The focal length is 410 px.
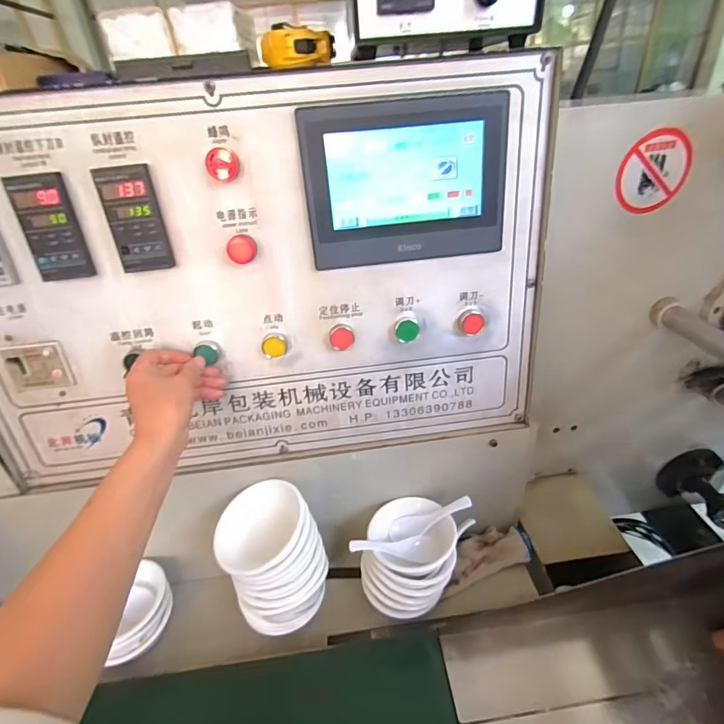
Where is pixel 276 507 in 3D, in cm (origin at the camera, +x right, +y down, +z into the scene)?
(-10.7, 18.1, 51.5)

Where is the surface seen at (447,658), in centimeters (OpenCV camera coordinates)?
(10.1, 35.0, 48.7)

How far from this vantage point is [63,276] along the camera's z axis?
0.412 meters

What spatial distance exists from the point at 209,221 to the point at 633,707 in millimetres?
612

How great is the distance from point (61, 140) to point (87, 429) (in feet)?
1.006

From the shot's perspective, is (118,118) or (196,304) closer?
(118,118)

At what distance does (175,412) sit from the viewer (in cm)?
37.2

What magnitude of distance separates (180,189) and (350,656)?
59.1 cm

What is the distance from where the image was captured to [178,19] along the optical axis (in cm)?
42.3

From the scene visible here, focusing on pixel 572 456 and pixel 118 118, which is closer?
pixel 118 118

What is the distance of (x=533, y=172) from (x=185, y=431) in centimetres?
42.9

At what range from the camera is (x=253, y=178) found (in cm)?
40.2

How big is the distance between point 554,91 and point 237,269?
0.355 m

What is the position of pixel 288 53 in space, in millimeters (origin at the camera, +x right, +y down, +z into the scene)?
(-69, -290, 388)

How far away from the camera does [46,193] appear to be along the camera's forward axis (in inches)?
14.94

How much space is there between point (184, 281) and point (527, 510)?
0.591 metres

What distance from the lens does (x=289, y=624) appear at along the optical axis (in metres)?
0.513

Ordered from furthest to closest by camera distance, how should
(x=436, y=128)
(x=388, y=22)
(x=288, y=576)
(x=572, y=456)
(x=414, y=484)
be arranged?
(x=572, y=456), (x=414, y=484), (x=288, y=576), (x=436, y=128), (x=388, y=22)

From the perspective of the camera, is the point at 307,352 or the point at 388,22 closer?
the point at 388,22

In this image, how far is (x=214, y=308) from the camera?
1.469 ft

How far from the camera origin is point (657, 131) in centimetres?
45.6

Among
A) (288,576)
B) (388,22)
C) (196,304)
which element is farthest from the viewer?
(288,576)

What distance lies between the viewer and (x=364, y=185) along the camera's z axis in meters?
0.413
